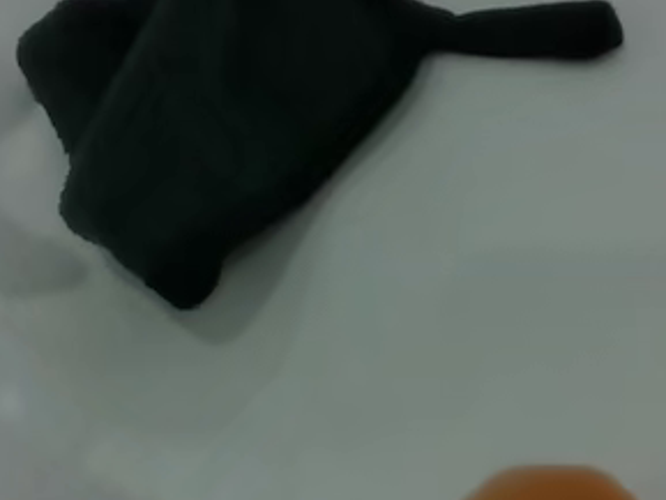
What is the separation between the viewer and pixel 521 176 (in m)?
0.31

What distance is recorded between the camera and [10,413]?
11.26 inches

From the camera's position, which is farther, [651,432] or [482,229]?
[482,229]

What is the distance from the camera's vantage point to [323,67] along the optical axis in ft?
1.06

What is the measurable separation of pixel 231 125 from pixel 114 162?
28mm

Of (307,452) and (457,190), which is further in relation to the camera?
(457,190)

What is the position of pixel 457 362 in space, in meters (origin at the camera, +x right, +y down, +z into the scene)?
(0.025, 0.023, 0.283)

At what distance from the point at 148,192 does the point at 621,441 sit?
0.11 metres

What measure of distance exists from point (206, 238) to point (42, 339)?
0.04 metres

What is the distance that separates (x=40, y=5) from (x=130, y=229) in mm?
106

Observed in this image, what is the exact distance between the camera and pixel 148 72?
302mm

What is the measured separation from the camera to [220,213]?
28.9 cm

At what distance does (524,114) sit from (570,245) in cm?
4.0

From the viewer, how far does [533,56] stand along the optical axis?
335mm

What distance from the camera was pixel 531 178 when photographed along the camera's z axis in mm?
313

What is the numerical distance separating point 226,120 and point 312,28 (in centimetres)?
4.0

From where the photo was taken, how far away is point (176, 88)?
0.30 metres

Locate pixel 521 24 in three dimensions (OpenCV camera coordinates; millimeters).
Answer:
(45, -54, 338)

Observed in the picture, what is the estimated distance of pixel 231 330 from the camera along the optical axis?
294 millimetres

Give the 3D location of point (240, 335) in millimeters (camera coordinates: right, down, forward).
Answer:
(-19, 18, 293)

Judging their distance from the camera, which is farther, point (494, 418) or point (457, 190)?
point (457, 190)
